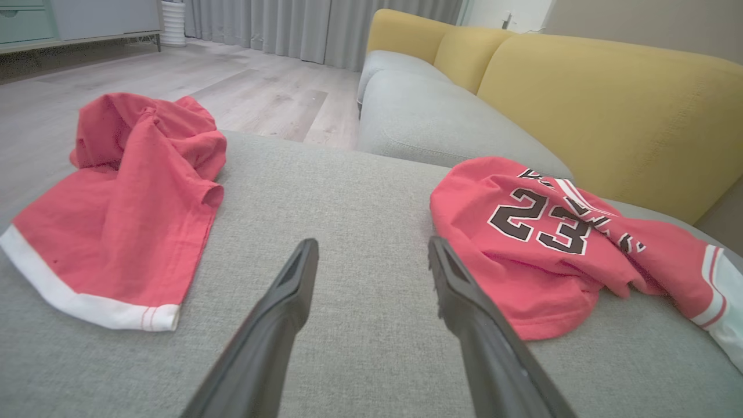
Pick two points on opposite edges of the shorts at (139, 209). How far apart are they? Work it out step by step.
Actual size ~ 12.3 cm
Endpoints: (61, 181), (208, 234)
Apparent size = sqrt((208 - 61)**2 + (234 - 181)**2) = 156 px
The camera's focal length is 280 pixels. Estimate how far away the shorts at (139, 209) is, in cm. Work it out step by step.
Distance = focal length * actual size / apparent size = 280 * 12.3 / 156 = 22.1 cm
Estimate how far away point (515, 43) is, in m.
1.323
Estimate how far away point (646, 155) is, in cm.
64.1
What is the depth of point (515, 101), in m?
1.197
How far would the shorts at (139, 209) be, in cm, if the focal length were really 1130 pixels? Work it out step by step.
Distance = focal length * actual size / apparent size = 1130 * 12.3 / 156 = 89.1 cm
